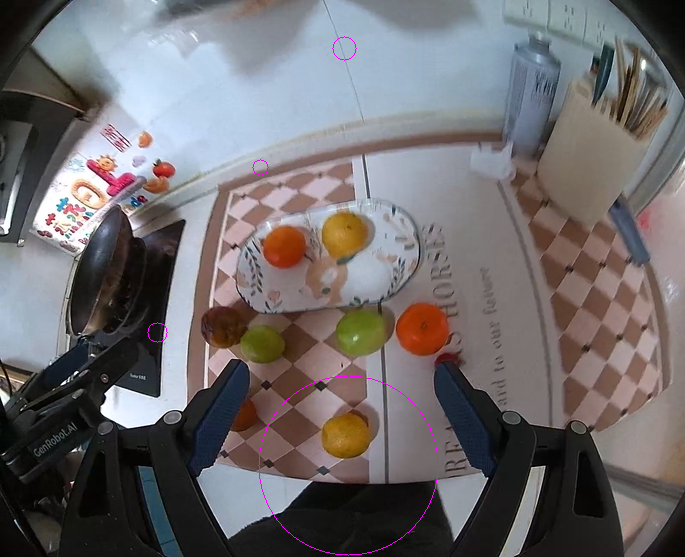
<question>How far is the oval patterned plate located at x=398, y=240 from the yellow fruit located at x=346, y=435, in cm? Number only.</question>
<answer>26.2</answer>
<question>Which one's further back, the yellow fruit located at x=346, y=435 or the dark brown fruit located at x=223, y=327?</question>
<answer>dark brown fruit</answer>
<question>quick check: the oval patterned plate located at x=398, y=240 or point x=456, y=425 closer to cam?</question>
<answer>point x=456, y=425</answer>
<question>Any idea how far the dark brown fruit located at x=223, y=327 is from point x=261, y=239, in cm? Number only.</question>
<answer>15.8</answer>
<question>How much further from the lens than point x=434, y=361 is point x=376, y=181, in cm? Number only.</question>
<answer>11.2</answer>
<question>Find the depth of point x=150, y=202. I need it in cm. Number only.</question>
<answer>55.2</answer>
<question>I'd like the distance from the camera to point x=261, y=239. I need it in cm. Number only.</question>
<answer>42.0</answer>
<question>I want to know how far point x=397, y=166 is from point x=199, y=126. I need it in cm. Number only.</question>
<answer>38.4</answer>
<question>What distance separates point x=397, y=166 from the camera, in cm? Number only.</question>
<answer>42.2</answer>
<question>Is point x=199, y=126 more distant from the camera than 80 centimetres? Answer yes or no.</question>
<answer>No.</answer>
